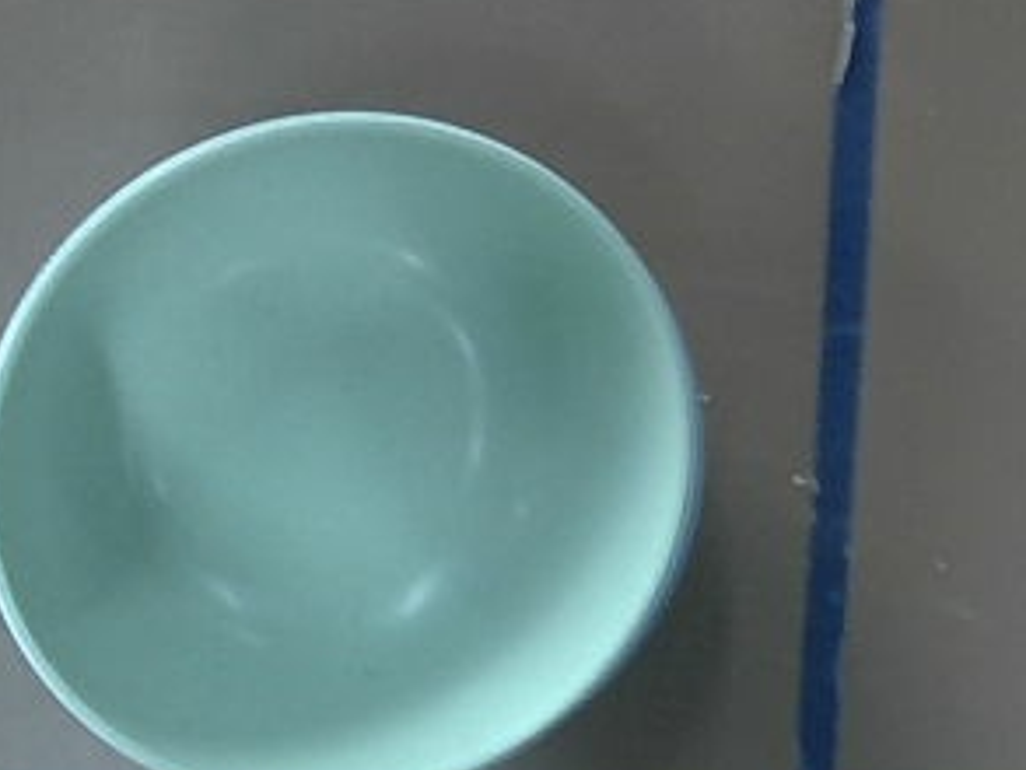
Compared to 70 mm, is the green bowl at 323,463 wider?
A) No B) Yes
B)
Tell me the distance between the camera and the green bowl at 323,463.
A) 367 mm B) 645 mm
A)
